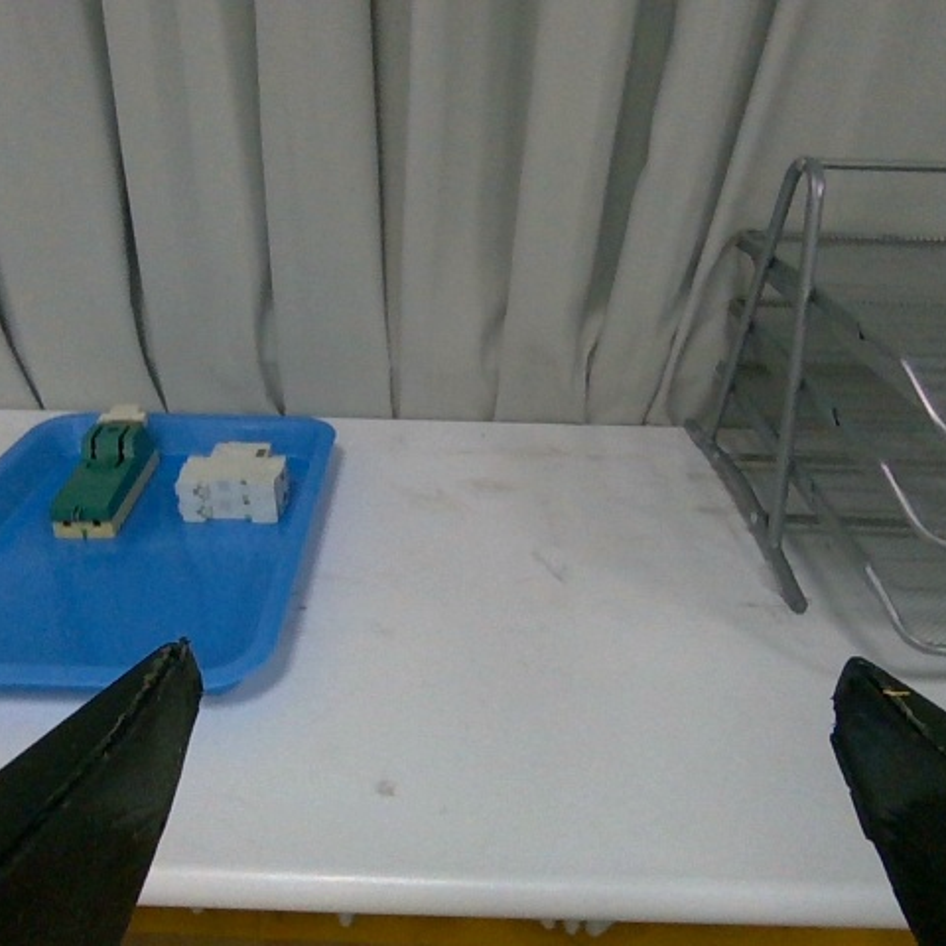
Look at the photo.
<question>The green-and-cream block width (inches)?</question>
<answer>roughly 2.1 in</answer>
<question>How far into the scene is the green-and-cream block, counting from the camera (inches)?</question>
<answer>roughly 23.9 in</answer>
